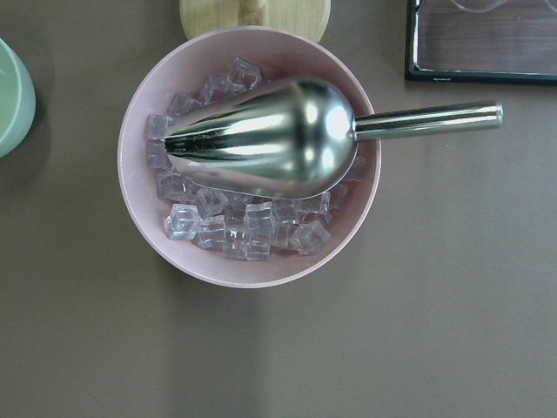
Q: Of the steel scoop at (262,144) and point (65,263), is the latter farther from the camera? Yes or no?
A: Yes
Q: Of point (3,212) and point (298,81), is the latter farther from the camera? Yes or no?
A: No
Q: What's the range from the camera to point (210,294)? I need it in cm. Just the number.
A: 39.8
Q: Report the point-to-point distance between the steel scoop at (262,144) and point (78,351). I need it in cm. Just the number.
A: 28.7
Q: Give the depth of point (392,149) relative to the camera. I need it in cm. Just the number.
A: 39.7
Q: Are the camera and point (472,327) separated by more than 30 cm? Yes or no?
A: Yes
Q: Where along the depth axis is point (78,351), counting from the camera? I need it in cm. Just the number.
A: 40.1
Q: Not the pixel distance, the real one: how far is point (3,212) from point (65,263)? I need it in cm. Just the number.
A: 8.5
